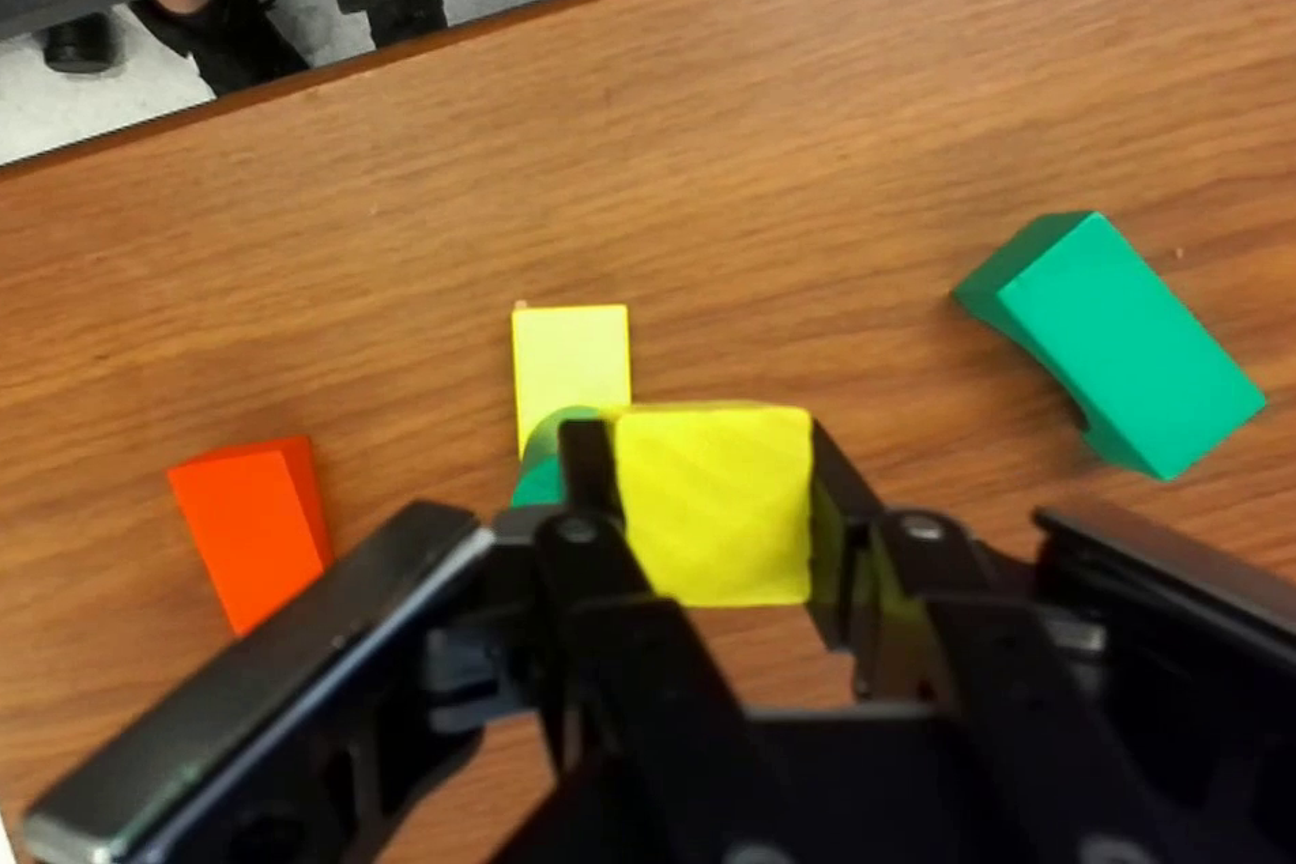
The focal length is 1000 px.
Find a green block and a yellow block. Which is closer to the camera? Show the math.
Green block: pixel (1063, 290), depth ~ 23.0 cm
Yellow block: pixel (714, 460), depth ~ 15.8 cm
Comparison: 15.8 < 23.0
Answer: yellow block
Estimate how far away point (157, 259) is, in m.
0.28
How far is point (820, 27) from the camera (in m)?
0.26
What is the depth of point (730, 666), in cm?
27.3
